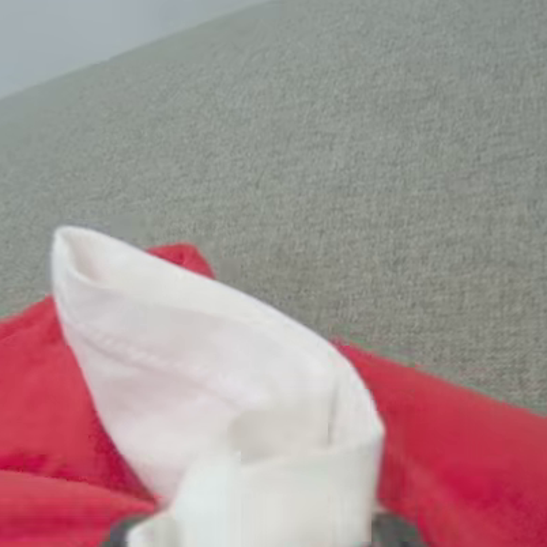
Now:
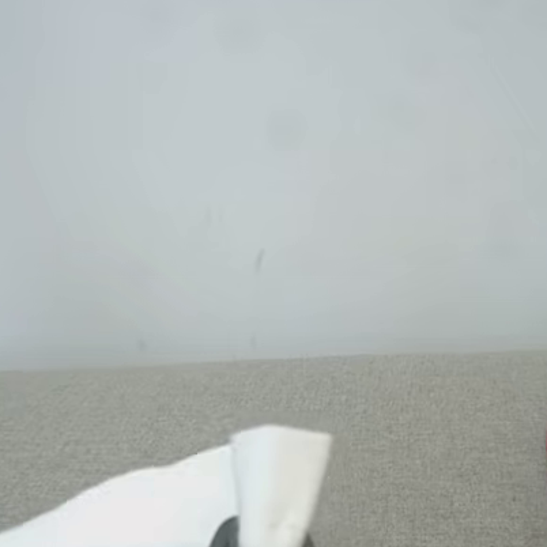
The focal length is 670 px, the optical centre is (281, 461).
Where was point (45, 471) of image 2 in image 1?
[234, 84]
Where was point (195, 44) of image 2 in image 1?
out of view
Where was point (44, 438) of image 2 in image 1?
[222, 59]
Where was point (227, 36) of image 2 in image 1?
out of view
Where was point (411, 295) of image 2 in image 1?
out of view
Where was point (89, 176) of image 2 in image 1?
out of view
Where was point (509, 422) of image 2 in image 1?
out of view
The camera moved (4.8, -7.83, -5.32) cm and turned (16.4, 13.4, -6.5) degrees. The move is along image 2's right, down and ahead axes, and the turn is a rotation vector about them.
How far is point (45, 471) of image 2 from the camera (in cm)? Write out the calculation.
In image 1: (234, 84)
Lens distortion: small
Without the rotation = (234, 84) rotated by (-16.4, -13.4, 6.5) degrees = (115, 287)
Shift in y = 287 - 471 = -184 px
Pixels from centre = 287 - 461 = -174 px
Depth = (focal length · move down - pixels from centre · move ahead) / shift = (670 · (-7.83) - (-174) · (-5.32)) / (-184) = (-5246.1 - 925.68) / (-184) = -6171.78 / (-184) = 33.5 cm
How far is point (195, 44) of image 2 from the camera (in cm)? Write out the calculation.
In image 1: out of view, so can't triangulate
Estimated depth ≈ 42.4 cm
